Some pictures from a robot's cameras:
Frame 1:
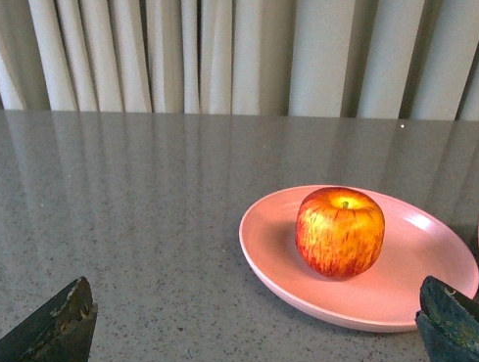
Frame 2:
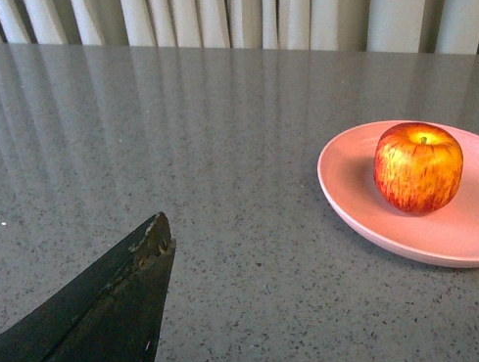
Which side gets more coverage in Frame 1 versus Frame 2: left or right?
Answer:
right
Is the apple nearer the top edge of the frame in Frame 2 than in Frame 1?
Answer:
yes
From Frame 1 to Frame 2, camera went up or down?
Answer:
down
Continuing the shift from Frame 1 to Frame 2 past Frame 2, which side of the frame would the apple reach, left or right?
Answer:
right
